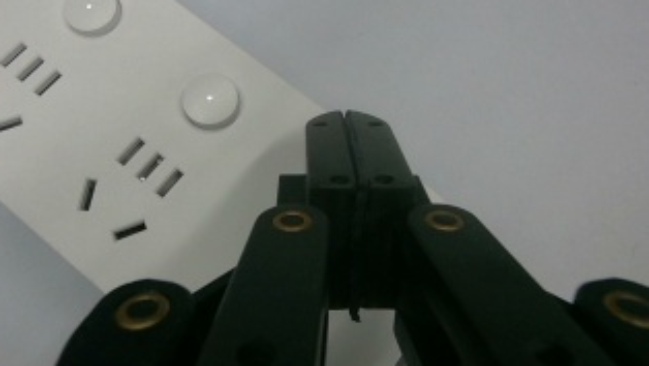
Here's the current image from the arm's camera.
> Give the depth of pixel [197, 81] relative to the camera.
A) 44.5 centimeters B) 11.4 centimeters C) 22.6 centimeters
B
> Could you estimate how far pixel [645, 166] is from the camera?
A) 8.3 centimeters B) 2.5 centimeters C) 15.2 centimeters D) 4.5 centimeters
C
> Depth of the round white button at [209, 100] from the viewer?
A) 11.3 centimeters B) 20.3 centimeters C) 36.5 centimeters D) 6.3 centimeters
A
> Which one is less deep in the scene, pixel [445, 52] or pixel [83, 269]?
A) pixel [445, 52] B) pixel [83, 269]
B
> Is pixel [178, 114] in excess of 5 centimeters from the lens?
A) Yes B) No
A
